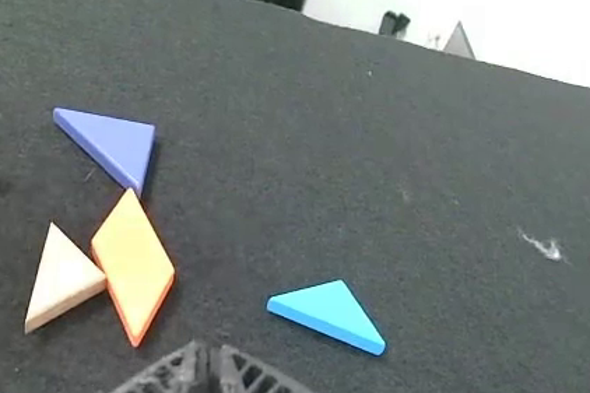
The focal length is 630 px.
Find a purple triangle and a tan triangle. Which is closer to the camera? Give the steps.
Purple triangle: at (111, 140), depth ≈ 29.5 cm
Tan triangle: at (63, 280), depth ≈ 23.5 cm
Comparison: 23.5 < 29.5
Answer: tan triangle
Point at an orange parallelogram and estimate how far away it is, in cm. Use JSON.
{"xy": [134, 266], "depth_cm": 24.8}
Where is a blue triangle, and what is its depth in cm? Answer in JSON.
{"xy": [327, 316], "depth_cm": 24.9}
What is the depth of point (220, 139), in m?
0.326
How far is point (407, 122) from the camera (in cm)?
37.8
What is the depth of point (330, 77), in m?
0.392
